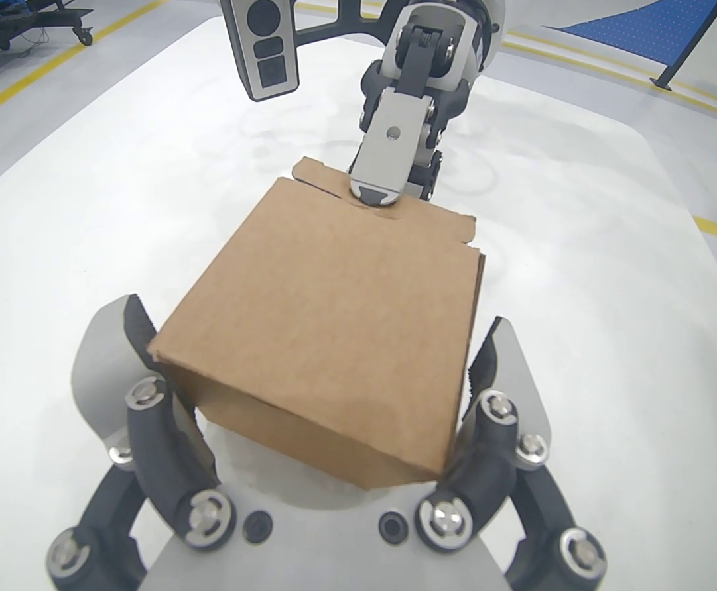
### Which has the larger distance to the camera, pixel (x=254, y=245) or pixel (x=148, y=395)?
The more distant is pixel (x=254, y=245).

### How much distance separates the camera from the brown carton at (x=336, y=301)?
Maybe 0.098 m.

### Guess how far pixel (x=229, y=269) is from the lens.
Its depth is about 0.099 m.

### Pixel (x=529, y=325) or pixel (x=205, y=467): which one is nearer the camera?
Pixel (x=205, y=467), by the look of it.

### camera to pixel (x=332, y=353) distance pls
Looks like 0.089 m.

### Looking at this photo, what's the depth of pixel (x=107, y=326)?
Somewhere near 0.088 m.

